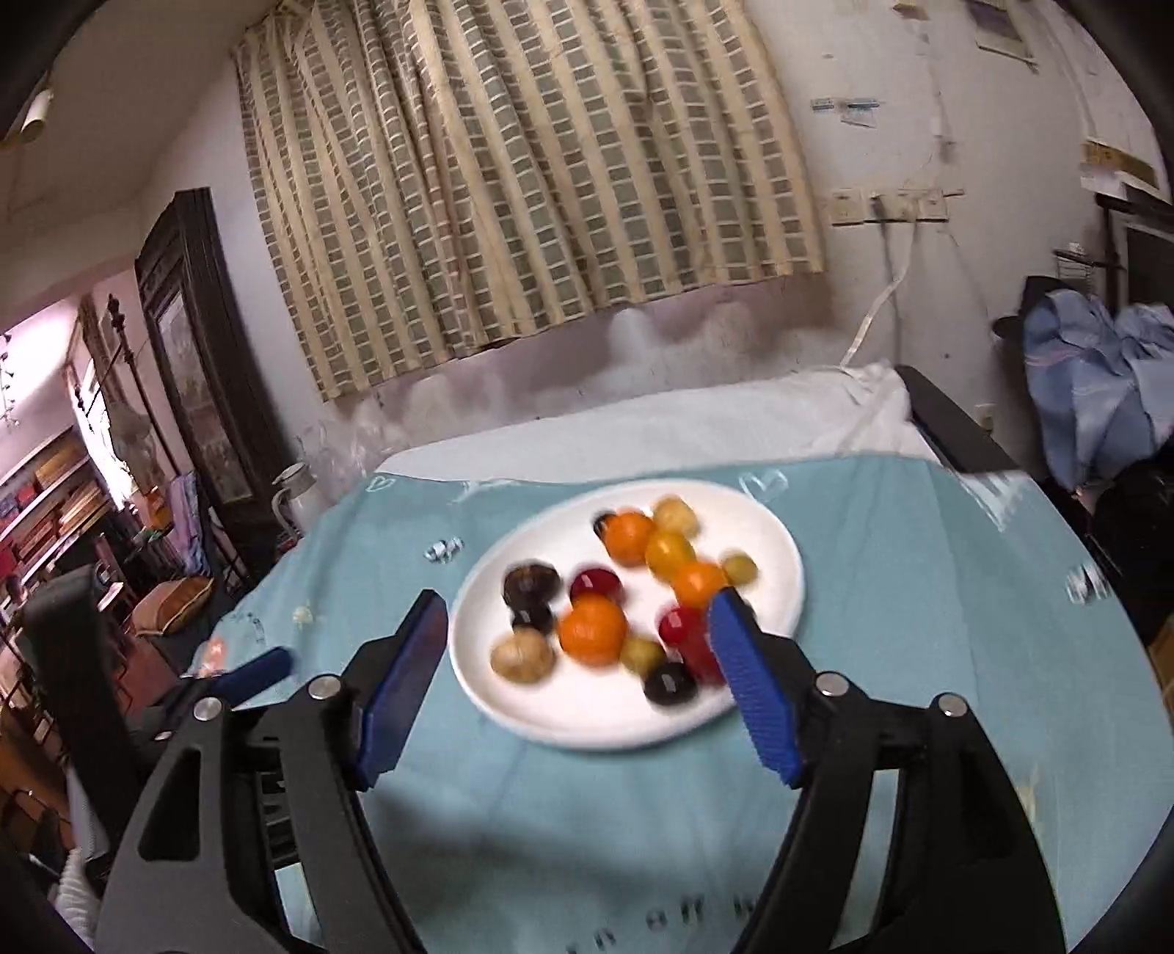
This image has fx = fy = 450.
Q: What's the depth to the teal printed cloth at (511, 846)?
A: I'd say 7 in.
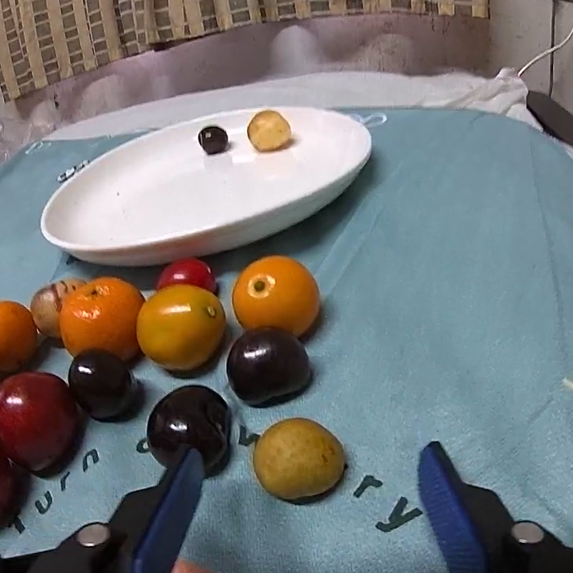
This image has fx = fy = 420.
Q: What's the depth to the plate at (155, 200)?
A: I'd say 12 in.
